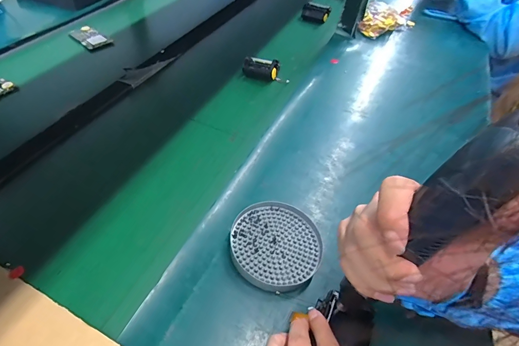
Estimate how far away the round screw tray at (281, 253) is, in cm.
38.3
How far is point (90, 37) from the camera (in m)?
0.764
